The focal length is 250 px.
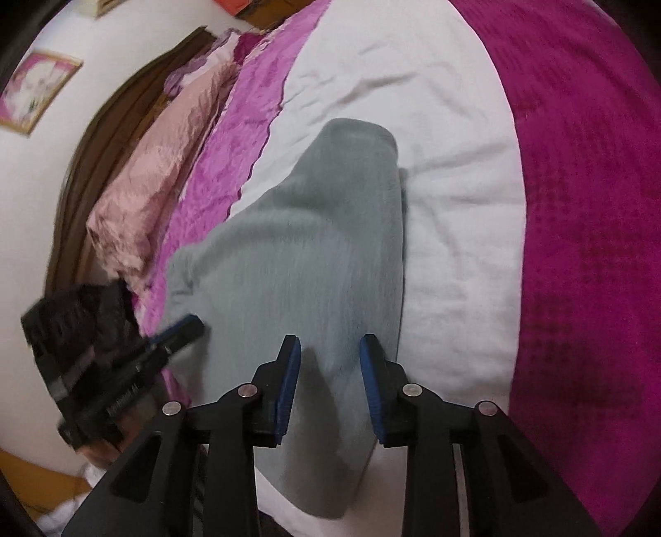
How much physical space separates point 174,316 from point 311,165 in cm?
24.7

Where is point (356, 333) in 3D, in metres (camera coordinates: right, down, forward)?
(0.012, 0.026, 0.116)

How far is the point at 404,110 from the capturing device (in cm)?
13.9

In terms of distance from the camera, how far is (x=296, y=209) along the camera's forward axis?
0.150m

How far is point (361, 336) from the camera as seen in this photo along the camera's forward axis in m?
0.115

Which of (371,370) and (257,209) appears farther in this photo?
(257,209)

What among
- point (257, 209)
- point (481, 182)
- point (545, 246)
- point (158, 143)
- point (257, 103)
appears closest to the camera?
point (545, 246)

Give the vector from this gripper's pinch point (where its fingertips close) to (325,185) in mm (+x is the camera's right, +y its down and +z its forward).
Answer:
(-4, -86, 2)

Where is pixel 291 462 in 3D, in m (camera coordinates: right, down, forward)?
(-0.022, 0.105, 0.116)

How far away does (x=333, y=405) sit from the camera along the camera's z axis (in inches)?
4.50

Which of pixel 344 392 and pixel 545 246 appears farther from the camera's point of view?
pixel 344 392

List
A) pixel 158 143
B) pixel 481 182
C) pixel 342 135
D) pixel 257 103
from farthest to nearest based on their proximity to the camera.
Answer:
1. pixel 158 143
2. pixel 257 103
3. pixel 342 135
4. pixel 481 182

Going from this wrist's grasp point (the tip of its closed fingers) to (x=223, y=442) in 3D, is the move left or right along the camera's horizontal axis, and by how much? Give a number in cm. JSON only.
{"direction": "left", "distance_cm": 3.0}

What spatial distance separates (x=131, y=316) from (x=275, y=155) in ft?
2.710

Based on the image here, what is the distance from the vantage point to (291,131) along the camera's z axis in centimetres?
24.5

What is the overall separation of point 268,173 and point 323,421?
0.230 m

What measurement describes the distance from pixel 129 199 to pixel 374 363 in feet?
2.421

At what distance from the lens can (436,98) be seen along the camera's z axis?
0.123 m

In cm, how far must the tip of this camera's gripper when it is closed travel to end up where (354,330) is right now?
1.9

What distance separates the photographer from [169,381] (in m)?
0.259

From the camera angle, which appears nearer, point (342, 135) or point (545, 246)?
point (545, 246)

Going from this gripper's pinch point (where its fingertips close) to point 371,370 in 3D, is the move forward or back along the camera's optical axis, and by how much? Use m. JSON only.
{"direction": "back", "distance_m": 0.038}

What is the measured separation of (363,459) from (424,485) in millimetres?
68

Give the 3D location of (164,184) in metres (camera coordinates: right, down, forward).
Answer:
(-0.447, -0.251, 0.544)

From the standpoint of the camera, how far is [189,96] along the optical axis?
1.982 ft

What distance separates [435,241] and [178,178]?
2.415 ft

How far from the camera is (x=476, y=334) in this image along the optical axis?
81mm
